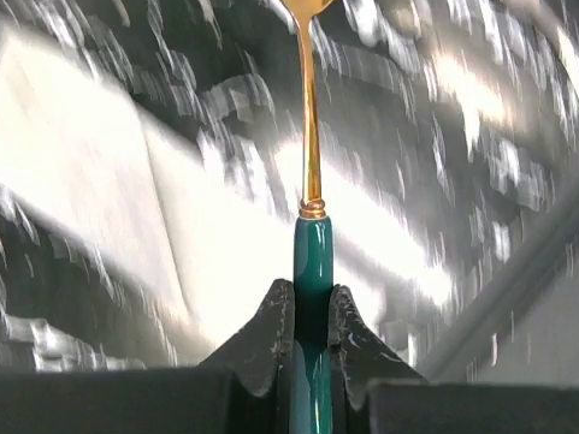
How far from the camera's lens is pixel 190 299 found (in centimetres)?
27.7

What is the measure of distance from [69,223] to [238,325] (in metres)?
0.11

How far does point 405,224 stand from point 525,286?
0.10 m

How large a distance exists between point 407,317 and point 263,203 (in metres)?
0.13

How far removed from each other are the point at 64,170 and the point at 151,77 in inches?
3.02

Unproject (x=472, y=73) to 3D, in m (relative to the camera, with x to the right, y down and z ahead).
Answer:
(0.124, -0.097, 0.313)

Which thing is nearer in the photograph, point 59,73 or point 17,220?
point 59,73

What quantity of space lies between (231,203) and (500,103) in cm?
19.6

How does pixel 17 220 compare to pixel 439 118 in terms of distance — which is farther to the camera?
pixel 439 118

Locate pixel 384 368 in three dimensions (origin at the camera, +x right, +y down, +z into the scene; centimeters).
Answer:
(1.6, 2.6, 7.8)

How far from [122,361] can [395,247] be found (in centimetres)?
19.3

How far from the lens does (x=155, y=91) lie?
0.965 ft

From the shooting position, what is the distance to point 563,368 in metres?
0.33

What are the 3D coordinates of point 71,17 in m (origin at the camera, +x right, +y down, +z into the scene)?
(-0.127, -0.117, 0.287)

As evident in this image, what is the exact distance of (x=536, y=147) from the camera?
1.054ft

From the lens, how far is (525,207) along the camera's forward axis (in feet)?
1.06

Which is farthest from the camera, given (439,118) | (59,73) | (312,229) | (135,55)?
(439,118)

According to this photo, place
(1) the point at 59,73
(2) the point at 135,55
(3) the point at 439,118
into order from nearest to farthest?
(1) the point at 59,73 < (2) the point at 135,55 < (3) the point at 439,118

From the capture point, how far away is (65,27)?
11.30 inches

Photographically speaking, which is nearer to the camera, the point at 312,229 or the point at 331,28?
the point at 312,229

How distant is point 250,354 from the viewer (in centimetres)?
8.6

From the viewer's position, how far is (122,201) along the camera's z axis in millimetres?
266

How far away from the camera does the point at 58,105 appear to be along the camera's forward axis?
0.26 meters
